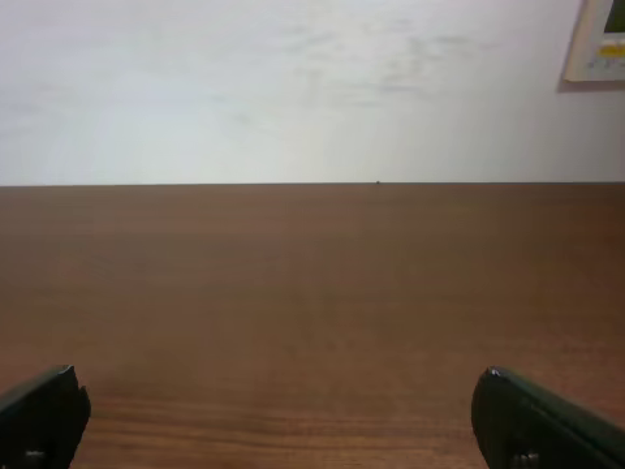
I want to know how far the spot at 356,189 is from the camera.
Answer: 61.1 cm
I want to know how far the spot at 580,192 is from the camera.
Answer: 61.7 cm
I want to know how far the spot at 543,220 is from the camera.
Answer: 54.0 cm
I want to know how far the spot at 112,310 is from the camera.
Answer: 37.2 cm
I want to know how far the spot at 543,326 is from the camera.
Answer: 37.0 cm
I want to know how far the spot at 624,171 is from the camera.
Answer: 64.1 cm
